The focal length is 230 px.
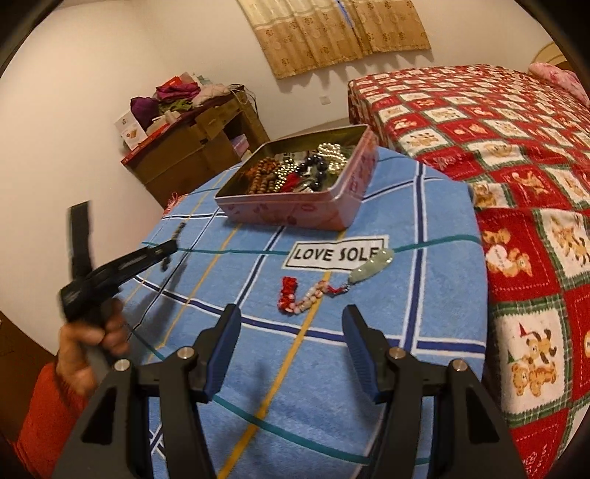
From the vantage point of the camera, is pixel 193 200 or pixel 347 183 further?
pixel 193 200

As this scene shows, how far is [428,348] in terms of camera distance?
0.108m

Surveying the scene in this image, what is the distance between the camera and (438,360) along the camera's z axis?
0.327ft

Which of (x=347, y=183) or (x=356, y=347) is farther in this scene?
(x=347, y=183)

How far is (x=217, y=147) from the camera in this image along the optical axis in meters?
1.221

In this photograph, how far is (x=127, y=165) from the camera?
3.810ft

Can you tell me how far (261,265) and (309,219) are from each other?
0.070 meters

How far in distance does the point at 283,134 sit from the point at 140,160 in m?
1.478

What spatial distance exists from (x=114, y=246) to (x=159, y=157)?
604 millimetres

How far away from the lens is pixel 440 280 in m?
0.130

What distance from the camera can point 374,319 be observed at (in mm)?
144

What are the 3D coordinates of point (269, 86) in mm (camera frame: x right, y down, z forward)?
(-177, -1575, 1732)

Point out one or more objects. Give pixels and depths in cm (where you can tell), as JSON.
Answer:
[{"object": "red checked quilt", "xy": [516, 165]}, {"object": "white printed label", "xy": [336, 254], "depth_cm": 20.6}, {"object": "pink tin box", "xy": [295, 218], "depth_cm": 24.6}, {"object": "red tassel", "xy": [287, 294], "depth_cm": 19.3}]

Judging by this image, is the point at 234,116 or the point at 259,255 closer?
the point at 259,255

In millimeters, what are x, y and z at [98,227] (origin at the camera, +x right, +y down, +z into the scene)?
(-1088, -136, 950)

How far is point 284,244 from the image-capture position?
0.807 ft

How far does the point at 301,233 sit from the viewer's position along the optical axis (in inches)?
9.75

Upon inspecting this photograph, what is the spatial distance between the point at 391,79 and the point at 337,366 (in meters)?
1.103
